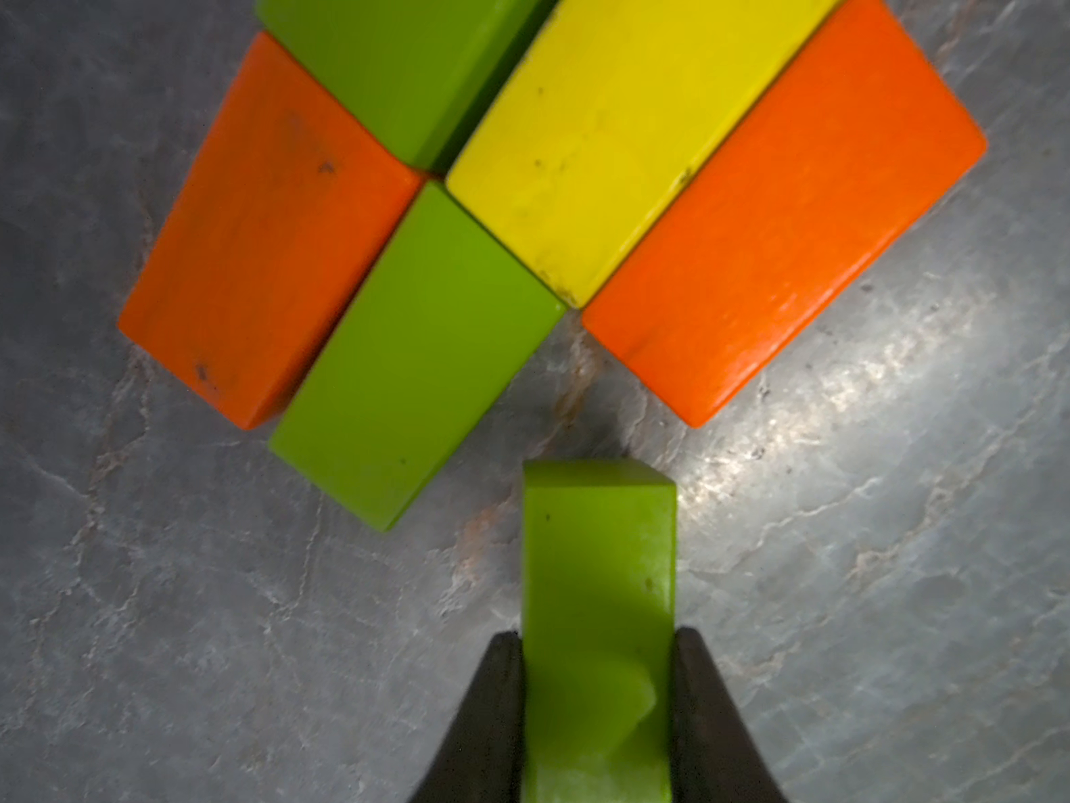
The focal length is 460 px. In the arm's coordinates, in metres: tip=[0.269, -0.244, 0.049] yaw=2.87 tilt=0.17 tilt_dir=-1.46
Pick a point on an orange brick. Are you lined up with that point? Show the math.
Orange brick: pixel (294, 198)
Where the gripper would land: (582, 658)
Gap right in the image ≈ -0.047 m
Gap up in the image ≈ 0.084 m
Image right, in the arm's axes = (cos(yaw), sin(yaw)) = (cos(2.87), sin(2.87)) = (-0.963, 0.268)
Image up, in the arm's axes = (-sin(yaw), cos(yaw)) = (-0.268, -0.963)
Move = gap right × image right + gap up × image up = -0.047 × (-0.963, 0.268) + 0.084 × (-0.268, -0.963) = (0.023, -0.093) m
New position = tip + move = (0.269, -0.244) + (0.023, -0.093) = (0.292, -0.337) m
Length of the move = √(0.023² + (-0.093)²) = 0.096 m
Lined up (within 0.02 m)? 0.096 ≥ 0.02, so no
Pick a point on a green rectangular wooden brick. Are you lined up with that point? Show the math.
Green rectangular wooden brick: pixel (448, 319)
Where the gripper would land: (582, 658)
Gap right in the image ≈ -0.024 m
Gap up in the image ≈ 0.066 m
Image right, in the arm's axes = (cos(yaw), sin(yaw)) = (cos(2.87), sin(2.87)) = (-0.963, 0.268)
Image up, in the arm's axes = (-sin(yaw), cos(yaw)) = (-0.268, -0.963)
Move = gap right × image right + gap up × image up = -0.024 × (-0.963, 0.268) + 0.066 × (-0.268, -0.963) = (0.005, -0.070) m
New position = tip + move = (0.269, -0.244) + (0.005, -0.070) = (0.274, -0.314) m
Length of the move = √(0.005² + (-0.070)²) = 0.070 m
Lined up (within 0.02 m)? 0.070 ≥ 0.02, so no
